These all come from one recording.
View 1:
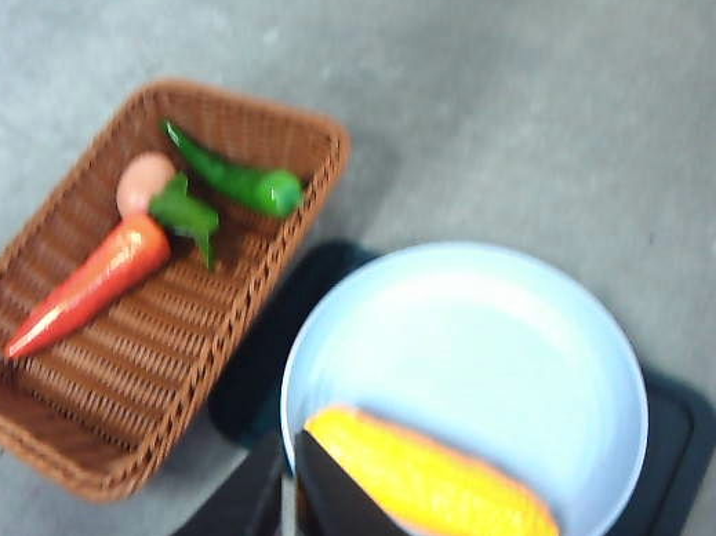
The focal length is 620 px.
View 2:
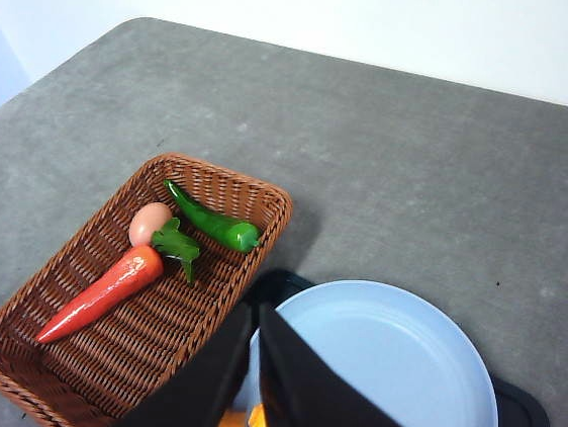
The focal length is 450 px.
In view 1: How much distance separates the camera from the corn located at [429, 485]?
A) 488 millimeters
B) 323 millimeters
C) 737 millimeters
B) 323 millimeters
